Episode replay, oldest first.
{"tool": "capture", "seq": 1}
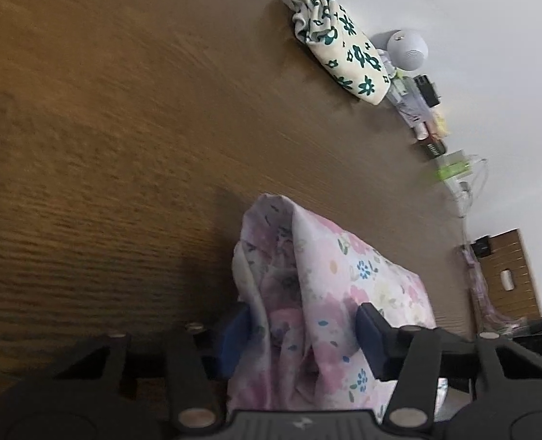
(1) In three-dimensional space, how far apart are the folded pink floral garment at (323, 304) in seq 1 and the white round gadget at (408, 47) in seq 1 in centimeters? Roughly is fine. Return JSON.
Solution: {"answer_cm": 63}
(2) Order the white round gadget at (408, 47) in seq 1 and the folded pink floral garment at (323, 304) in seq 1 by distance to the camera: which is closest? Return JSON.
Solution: {"answer": "folded pink floral garment"}
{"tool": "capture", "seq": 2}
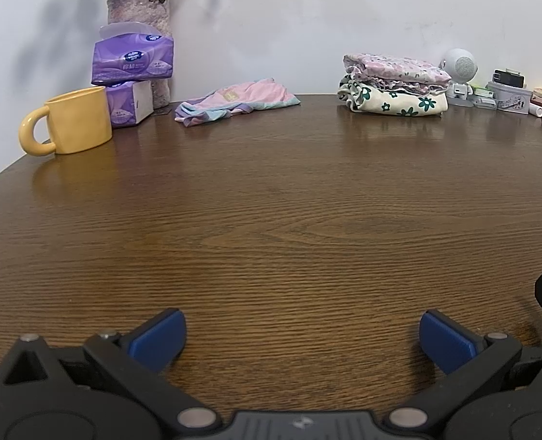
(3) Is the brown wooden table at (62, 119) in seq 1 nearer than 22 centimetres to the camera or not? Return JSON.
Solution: {"answer": true}
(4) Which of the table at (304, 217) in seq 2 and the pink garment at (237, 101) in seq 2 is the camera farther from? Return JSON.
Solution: {"answer": "pink garment"}
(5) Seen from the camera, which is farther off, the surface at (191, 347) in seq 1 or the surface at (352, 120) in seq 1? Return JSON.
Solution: {"answer": "surface at (352, 120) in seq 1"}
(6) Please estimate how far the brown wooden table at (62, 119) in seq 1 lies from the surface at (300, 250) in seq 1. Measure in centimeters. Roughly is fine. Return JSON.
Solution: {"answer_cm": 12}
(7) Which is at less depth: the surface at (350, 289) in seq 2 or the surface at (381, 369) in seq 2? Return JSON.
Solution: {"answer": "surface at (381, 369) in seq 2"}
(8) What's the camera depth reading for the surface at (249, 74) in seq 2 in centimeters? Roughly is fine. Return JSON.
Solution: {"answer_cm": 74}
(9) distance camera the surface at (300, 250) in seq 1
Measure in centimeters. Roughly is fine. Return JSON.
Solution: {"answer_cm": 15}
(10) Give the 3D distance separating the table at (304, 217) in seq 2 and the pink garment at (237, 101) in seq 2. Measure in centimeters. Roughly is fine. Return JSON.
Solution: {"answer_cm": 39}
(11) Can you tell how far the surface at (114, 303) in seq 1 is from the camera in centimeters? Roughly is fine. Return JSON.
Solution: {"answer_cm": 12}
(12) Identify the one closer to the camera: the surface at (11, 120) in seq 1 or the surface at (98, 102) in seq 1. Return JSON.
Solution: {"answer": "surface at (11, 120) in seq 1"}
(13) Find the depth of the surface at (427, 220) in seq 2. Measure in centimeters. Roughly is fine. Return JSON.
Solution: {"answer_cm": 24}
